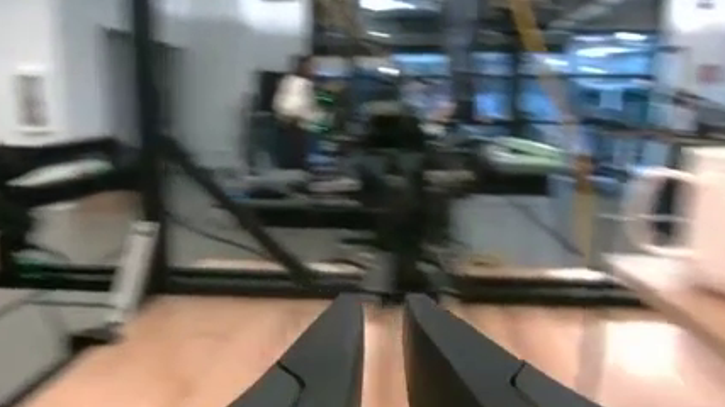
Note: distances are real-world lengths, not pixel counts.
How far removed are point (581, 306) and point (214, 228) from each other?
0.556 meters

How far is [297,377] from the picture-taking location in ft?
0.228

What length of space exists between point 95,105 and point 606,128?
4344mm

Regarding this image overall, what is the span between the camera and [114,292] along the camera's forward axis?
2.546 feet

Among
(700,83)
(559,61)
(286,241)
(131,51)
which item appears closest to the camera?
(131,51)

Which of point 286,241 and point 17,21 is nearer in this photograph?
point 286,241

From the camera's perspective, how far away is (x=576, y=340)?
649mm

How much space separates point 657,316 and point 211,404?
580 mm

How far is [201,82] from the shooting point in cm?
472.5

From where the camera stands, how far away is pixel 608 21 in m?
4.286

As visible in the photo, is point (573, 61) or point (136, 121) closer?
point (136, 121)

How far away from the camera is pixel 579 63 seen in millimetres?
4389

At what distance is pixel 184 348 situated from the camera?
1.971ft

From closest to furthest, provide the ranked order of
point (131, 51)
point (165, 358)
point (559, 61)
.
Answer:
point (165, 358) < point (131, 51) < point (559, 61)

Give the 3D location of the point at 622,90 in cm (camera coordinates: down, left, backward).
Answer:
(-85.5, -196.4, -428.2)

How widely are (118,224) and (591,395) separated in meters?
0.680

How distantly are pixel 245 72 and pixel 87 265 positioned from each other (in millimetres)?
4119

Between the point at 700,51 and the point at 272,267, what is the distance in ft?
13.985

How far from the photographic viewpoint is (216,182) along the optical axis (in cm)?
76.4

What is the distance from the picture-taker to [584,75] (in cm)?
438.6

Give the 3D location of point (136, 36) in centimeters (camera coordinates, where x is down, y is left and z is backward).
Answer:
(-22.0, 29.9, -71.5)

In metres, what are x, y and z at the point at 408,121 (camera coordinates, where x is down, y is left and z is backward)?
(-0.090, -0.049, -0.613)

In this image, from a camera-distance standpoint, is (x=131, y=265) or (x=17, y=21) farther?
(x=17, y=21)
